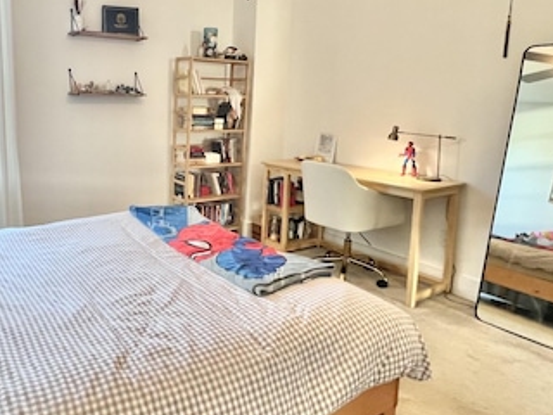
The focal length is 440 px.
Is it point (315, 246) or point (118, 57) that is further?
point (315, 246)

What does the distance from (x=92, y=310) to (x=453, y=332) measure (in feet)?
6.87

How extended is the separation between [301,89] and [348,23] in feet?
2.15

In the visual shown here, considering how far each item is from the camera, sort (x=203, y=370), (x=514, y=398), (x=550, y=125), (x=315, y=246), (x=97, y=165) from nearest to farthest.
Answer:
1. (x=203, y=370)
2. (x=514, y=398)
3. (x=550, y=125)
4. (x=97, y=165)
5. (x=315, y=246)

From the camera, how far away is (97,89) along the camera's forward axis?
304 centimetres

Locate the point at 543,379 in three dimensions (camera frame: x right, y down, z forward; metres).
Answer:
(1.15, 0.76, 2.45)

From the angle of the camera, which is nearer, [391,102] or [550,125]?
[550,125]

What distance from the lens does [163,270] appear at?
169cm

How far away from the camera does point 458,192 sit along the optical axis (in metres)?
3.15

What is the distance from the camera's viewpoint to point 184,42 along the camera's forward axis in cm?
356

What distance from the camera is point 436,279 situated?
334cm

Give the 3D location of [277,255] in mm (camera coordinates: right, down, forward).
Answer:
(-21, 183, 1874)

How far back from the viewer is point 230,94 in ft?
12.1

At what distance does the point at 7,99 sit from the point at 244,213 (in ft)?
7.25

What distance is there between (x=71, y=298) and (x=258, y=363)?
0.64 meters

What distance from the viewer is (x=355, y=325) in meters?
1.50

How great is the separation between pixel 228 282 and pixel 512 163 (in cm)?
199

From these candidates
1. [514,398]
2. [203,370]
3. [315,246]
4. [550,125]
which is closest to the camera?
[203,370]

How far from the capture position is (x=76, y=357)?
1.08 m

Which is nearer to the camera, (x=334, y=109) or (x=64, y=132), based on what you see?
(x=64, y=132)

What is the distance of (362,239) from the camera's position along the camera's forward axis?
375cm

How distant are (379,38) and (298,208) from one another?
1431 millimetres

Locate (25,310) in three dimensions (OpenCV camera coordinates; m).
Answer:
(-0.79, 0.32, 1.28)
